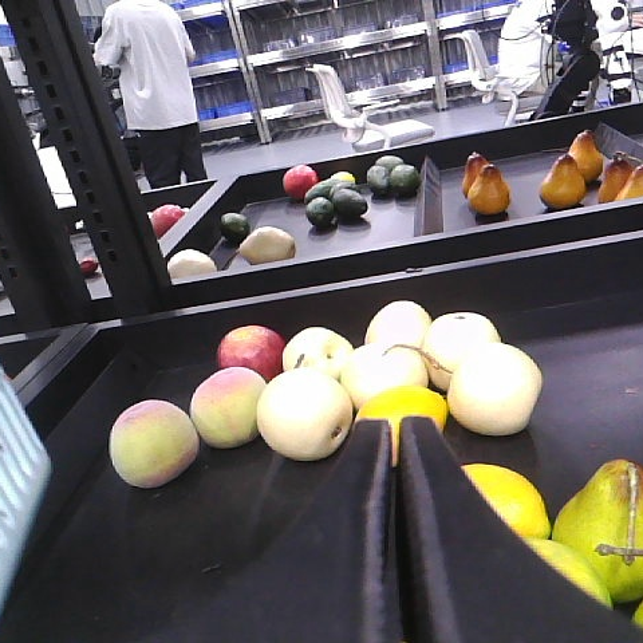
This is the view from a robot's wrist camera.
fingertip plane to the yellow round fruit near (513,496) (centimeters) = 26
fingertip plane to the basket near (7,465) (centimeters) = 27
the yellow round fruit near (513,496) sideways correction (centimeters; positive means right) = 8
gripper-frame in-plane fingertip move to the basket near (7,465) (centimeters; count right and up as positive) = [-24, -18]
